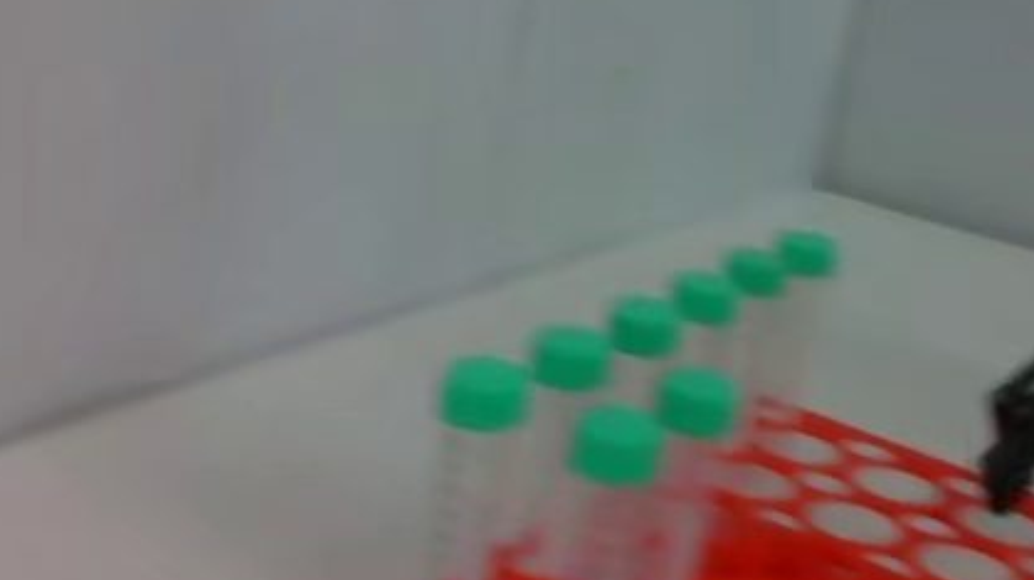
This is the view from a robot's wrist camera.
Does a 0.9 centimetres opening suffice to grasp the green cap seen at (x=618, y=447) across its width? No.
